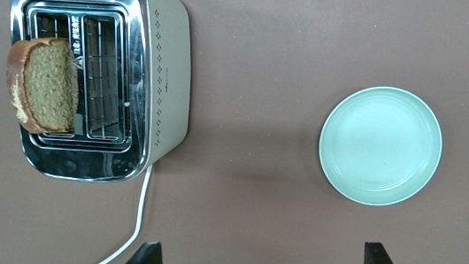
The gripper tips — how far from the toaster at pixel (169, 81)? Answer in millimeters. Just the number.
340
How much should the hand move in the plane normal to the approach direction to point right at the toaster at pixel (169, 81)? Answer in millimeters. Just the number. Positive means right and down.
(-144, -88)
